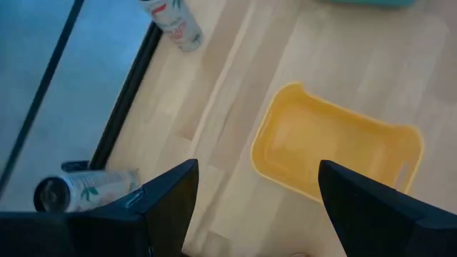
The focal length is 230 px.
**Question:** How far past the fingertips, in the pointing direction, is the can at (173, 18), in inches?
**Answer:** 11 inches

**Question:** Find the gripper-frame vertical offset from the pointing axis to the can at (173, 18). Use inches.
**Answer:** 4 inches up

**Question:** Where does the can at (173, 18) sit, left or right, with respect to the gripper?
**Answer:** left

